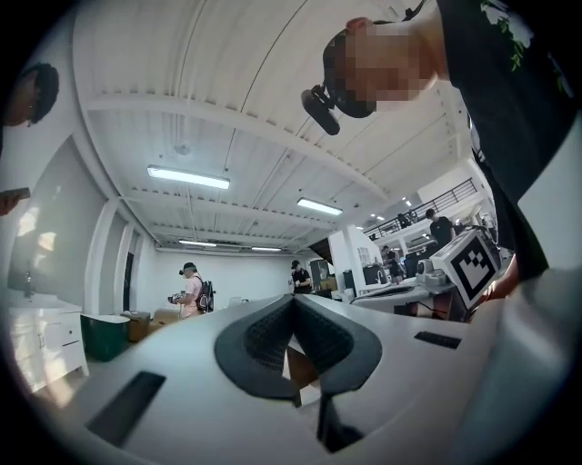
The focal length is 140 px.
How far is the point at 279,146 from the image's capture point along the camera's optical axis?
6.031ft

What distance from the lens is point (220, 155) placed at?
181.0cm

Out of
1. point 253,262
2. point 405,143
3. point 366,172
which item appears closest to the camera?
point 405,143

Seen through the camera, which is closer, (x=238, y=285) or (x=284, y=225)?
(x=284, y=225)

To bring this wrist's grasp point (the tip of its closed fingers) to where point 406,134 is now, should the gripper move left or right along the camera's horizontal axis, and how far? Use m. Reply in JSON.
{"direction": "right", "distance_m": 1.922}

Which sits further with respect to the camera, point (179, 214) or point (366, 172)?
point (179, 214)

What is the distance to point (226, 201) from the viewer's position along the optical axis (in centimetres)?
292.4

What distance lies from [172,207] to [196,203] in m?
0.844

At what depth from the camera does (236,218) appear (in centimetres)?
370.6

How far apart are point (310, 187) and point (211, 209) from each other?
7.438 ft

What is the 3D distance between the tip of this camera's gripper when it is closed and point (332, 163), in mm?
2284

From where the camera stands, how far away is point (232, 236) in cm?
462.1

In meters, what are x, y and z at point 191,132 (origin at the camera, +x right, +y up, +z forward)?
(-1.337, 1.304, 1.350)

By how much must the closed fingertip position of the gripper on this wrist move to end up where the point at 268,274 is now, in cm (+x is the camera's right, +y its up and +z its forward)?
(-103.3, -190.4, 568.1)

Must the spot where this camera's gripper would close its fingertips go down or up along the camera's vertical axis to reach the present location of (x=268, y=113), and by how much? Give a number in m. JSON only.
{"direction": "up", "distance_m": 1.478}

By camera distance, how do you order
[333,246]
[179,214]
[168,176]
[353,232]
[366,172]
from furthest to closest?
[333,246] → [353,232] → [179,214] → [366,172] → [168,176]

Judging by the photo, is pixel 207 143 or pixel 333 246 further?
pixel 333 246

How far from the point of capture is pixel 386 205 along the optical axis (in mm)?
3376

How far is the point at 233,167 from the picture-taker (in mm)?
2074

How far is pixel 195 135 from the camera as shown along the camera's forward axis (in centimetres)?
141.0

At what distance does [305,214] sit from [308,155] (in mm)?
2267

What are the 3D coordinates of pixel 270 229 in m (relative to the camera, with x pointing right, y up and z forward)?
(-0.743, 0.025, 4.668)

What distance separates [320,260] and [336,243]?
1.178 meters

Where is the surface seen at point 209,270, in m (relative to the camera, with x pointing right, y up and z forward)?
(-3.255, -1.590, 4.843)

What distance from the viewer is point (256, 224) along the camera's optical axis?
4216 mm

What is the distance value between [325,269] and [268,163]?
196.41 inches

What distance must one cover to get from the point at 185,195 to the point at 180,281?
367.9 cm
